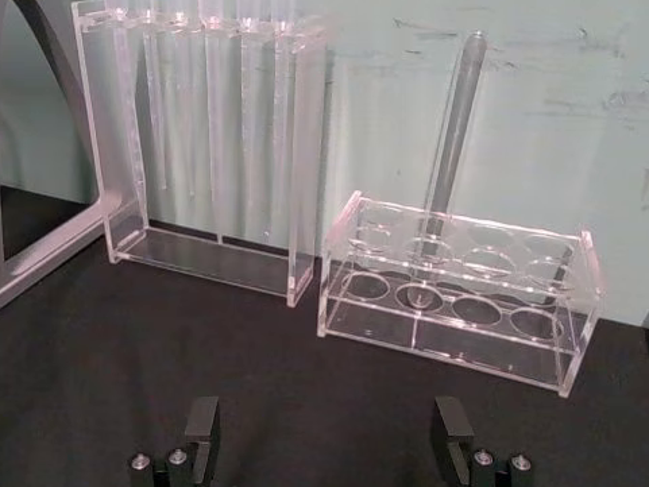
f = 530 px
230 millimeters — is the surface at column 185, row 154 closer than that to the camera? (Y/N) -> N
220 millimeters — is the surface at column 529, row 170 closer than that to the camera? (Y/N) -> N
460 millimeters — is the surface at column 247, row 364 closer than that to the camera? (Y/N) -> Y
200 millimeters — is the surface at column 615, row 109 closer than that to the camera? (Y/N) -> N
500 millimeters — is the surface at column 172, row 420 closer than that to the camera? (Y/N) -> Y
100 millimeters — is the surface at column 252, row 429 closer than that to the camera? (Y/N) -> N
Please tell me the depth of the surface at column 11, row 470 as seen from the camera. No need to be exact. -> 246 millimeters
